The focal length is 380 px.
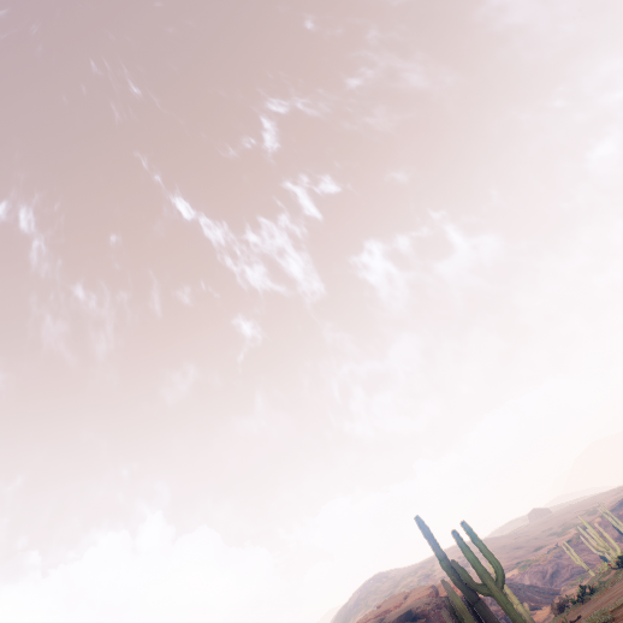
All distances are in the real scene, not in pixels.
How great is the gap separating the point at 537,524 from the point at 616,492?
52.3 ft

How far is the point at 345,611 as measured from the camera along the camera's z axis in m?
77.9

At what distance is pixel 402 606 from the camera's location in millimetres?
21909

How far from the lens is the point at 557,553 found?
54588 millimetres

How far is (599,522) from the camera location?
57.9 metres

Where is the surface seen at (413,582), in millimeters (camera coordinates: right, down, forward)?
(17918, 48658, 68963)

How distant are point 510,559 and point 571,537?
1007 centimetres

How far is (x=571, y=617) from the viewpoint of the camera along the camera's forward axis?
47.2 ft

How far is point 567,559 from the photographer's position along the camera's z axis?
52.8 m

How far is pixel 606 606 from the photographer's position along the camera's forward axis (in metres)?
11.0

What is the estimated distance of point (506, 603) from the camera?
30.1 feet

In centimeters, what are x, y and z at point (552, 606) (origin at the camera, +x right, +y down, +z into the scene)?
(1242, 1536, 2024)

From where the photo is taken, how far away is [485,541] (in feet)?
251

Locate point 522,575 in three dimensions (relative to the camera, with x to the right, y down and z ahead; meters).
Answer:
(29.08, 36.78, 54.07)
